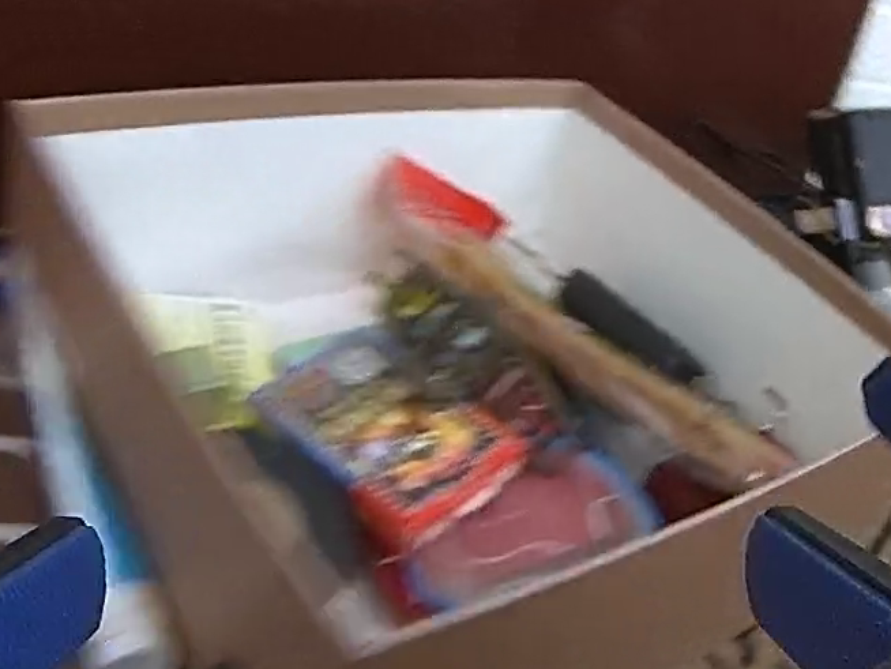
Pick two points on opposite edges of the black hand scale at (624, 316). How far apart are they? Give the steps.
Physical span ~ 8.6 cm
Edges: (558, 281), (705, 379)
Apparent span = sqrt((705 - 558)**2 + (379 - 281)**2) = 177 px
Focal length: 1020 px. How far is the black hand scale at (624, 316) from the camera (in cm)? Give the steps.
Depth = focal length * physical span / apparent span = 1020 * 8.6 / 177 = 49.6 cm
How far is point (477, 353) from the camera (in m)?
0.40
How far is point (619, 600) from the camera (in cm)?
26.1
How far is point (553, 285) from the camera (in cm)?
50.7
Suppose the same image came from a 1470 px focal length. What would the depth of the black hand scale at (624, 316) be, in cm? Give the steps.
Depth = focal length * physical span / apparent span = 1470 * 8.6 / 177 = 71.4 cm
